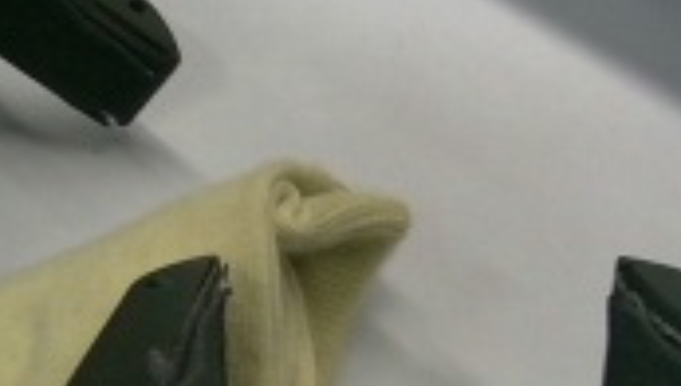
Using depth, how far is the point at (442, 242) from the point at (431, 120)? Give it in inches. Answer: Best guess: 1.2 inches.
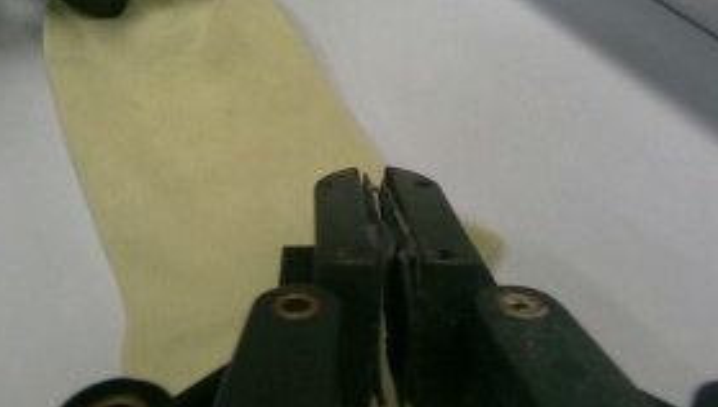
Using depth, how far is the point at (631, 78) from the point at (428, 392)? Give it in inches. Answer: Best guess: 5.2 inches.
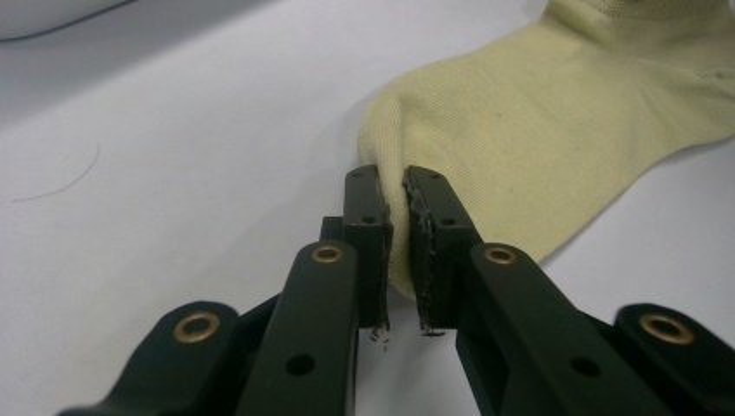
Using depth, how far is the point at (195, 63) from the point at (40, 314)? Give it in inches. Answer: Best guess: 3.7 inches.
